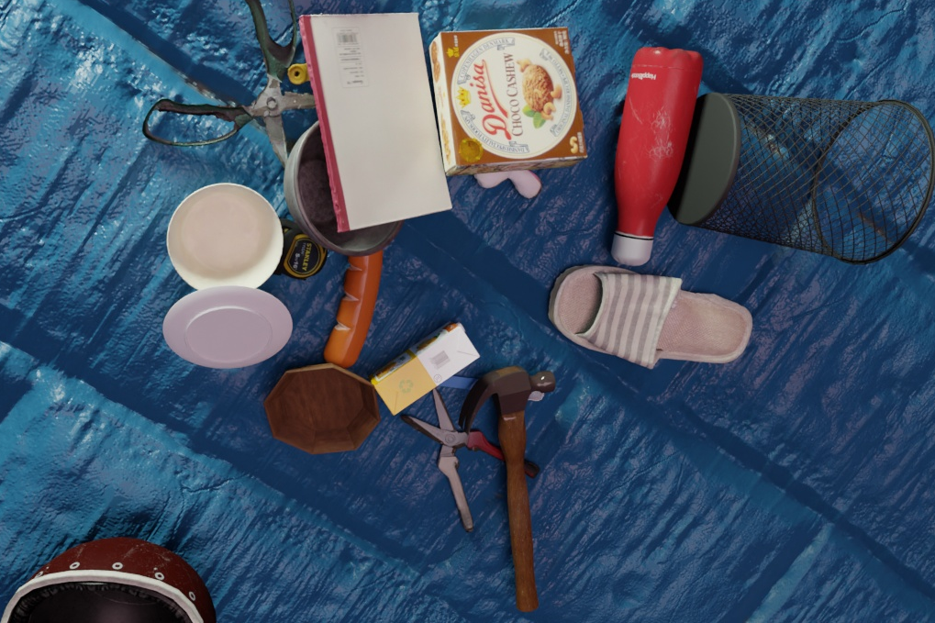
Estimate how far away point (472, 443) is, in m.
1.013
